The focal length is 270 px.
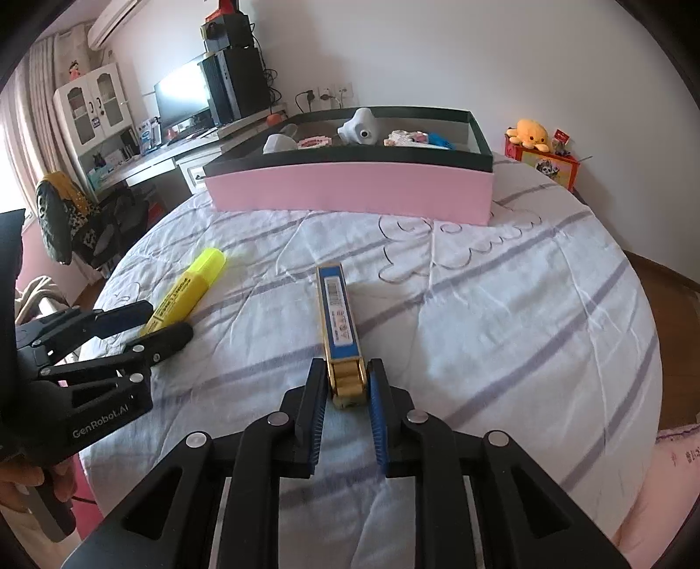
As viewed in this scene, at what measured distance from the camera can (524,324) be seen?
0.121 metres

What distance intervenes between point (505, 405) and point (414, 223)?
14.6cm

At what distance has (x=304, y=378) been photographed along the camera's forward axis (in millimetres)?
123

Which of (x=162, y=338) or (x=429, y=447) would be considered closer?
(x=429, y=447)

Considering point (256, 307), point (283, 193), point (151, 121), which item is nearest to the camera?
point (256, 307)

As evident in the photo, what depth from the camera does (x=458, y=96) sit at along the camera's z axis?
0.858m

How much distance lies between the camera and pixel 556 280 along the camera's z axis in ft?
0.445

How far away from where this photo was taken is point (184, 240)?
0.237 metres

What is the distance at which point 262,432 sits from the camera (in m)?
0.068

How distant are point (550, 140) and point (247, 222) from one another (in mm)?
1226

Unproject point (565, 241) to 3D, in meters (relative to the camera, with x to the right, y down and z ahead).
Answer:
(0.178, -0.047, 0.159)

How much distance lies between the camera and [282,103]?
1.093m

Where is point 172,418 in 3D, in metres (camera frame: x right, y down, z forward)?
(-0.091, 0.063, 0.112)

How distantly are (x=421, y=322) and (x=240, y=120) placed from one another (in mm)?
1147

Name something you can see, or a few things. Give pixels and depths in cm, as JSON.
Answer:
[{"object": "blue-and-gold narrow box", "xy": [340, 314], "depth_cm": 12.3}]

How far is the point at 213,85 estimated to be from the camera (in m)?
0.784

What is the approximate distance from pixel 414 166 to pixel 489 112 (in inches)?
46.01
